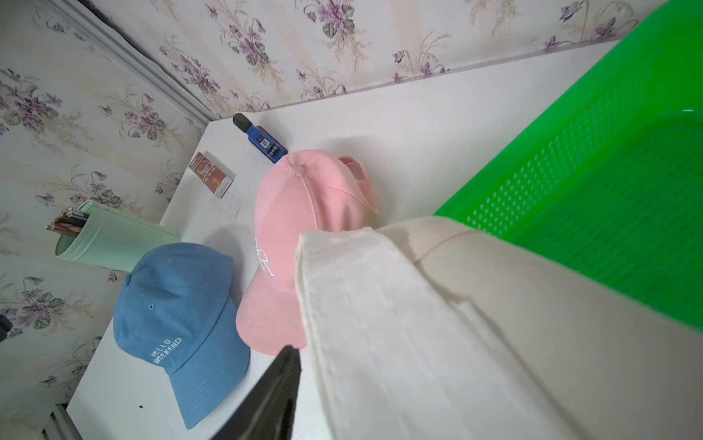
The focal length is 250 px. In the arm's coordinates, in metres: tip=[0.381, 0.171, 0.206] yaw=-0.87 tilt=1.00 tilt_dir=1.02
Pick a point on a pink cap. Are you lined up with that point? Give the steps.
Pink cap: pixel (316, 193)
Where the gripper would land if it went straight down: (439, 355)
Gap right in the picture ~ -0.107 m
Gap up in the picture ~ 0.161 m
Picture right, in the arm's axes = (cos(yaw), sin(yaw)) = (cos(-0.87), sin(-0.87)) = (0.645, -0.764)
Picture up, in the arm's axes = (-sin(yaw), cos(yaw)) = (0.764, 0.645)
Move = gap right * picture right + gap up * picture up = -0.107 * (0.645, -0.764) + 0.161 * (0.764, 0.645) = (0.054, 0.186) m
Goal = tip + move = (0.381, 0.171) + (0.054, 0.186) = (0.435, 0.357) m
Length of the move = sqrt(0.054**2 + 0.186**2) = 0.194 m
Lined up (within 0.02 m)? 0.194 >= 0.02, so no
